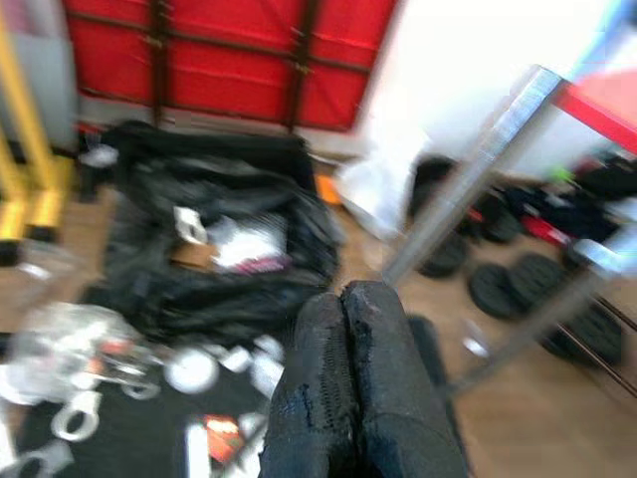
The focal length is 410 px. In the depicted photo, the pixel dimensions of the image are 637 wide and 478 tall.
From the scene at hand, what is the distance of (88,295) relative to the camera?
0.87 meters

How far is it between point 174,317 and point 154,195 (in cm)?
27.5

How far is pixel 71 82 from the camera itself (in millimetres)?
882

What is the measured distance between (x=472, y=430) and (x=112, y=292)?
0.82 metres

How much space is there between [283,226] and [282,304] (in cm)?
20.2

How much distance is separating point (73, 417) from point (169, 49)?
0.83 m

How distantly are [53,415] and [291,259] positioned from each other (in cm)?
52.8

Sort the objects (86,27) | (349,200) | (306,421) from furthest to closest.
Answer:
(349,200)
(86,27)
(306,421)

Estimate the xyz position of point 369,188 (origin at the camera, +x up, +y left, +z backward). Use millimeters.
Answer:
(146, -124, -1197)

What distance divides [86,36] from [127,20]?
11.0 cm

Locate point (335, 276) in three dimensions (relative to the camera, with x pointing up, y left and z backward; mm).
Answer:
(-83, -17, -865)

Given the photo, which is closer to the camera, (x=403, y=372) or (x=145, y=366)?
(x=403, y=372)

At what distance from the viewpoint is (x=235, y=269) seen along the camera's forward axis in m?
0.86

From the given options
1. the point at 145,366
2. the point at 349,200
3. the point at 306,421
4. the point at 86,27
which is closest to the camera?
the point at 306,421

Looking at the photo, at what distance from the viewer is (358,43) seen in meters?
1.05

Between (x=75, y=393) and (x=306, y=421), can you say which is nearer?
(x=306, y=421)

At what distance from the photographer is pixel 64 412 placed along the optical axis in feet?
2.31

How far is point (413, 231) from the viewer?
0.33 metres

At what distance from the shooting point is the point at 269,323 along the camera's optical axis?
0.85m

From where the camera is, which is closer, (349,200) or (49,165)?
(49,165)

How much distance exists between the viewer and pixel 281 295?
2.776ft

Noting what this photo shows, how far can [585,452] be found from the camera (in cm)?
95.3

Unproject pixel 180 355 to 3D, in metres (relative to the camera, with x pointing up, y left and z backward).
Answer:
(-0.235, 0.296, -0.796)
